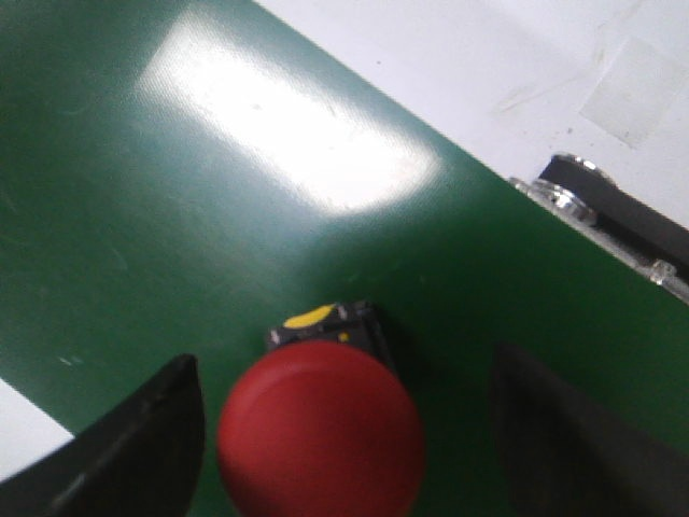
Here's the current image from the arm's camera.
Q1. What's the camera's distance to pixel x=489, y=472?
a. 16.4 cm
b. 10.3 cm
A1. a

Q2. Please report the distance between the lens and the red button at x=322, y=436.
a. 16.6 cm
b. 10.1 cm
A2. b

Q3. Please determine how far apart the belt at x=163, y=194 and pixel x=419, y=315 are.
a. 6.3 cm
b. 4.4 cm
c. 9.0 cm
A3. c

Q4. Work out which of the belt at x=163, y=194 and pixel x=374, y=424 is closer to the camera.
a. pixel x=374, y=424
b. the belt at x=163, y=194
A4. a

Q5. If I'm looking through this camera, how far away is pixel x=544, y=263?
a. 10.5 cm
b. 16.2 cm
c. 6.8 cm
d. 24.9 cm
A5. b

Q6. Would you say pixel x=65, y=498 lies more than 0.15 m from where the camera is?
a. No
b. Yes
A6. a

